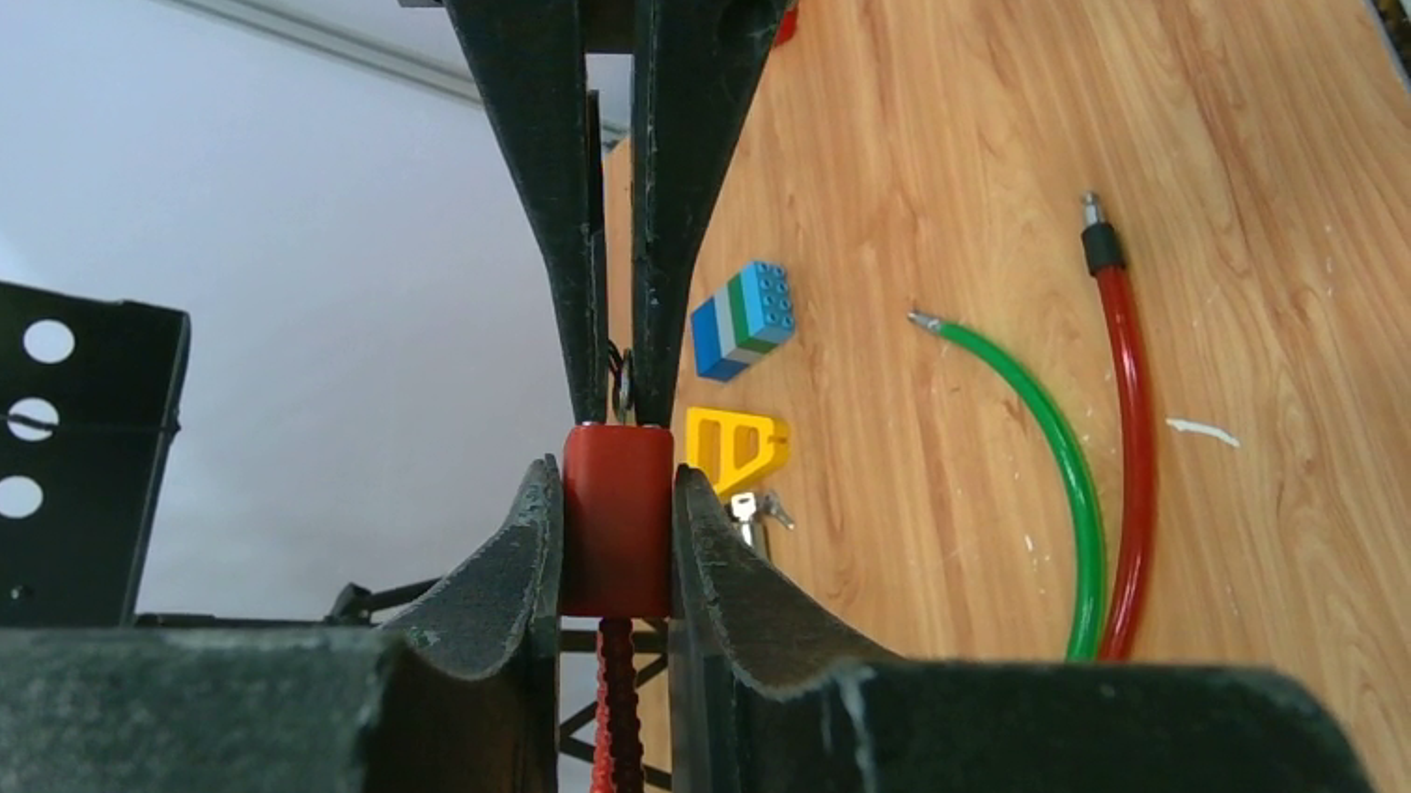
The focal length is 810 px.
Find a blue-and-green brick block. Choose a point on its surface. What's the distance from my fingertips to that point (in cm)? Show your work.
Where the fingertips would meet: pixel (626, 479), depth: about 14.9 cm
Blue-and-green brick block: pixel (743, 321), depth: about 66.2 cm
Forward = object depth - fingertip depth = 66.2 - 14.9 = 51.3 cm
Right of the fingertips: about 9.1 cm
Down from the fingertips: about -6.9 cm
Straight-line distance = sqrt(forward^2 + right^2 + down^2) = sqrt(51.3^2 + 9.1^2 + (-6.9)^2) = 52.6 cm
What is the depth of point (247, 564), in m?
0.72
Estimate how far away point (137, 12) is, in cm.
81.7
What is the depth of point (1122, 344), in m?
0.40
